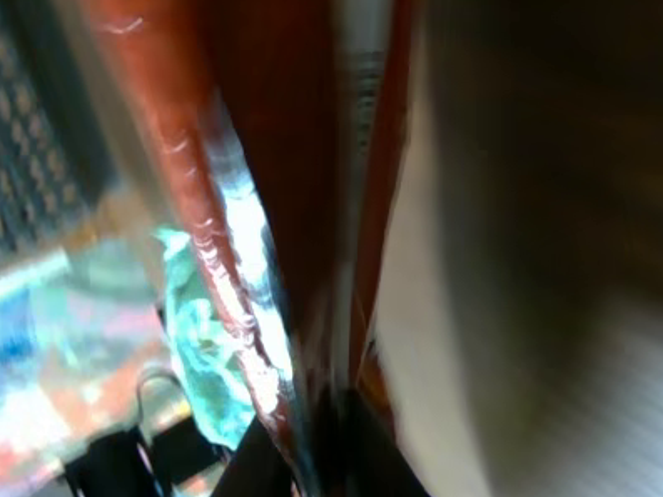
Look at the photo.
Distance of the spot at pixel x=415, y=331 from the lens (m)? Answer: I'd say 0.138 m.
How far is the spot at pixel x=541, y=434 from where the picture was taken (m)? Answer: 0.111 m from the camera.
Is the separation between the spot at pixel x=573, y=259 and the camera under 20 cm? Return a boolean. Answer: true
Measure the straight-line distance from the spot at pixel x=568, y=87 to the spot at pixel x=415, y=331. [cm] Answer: About 7.9 cm.
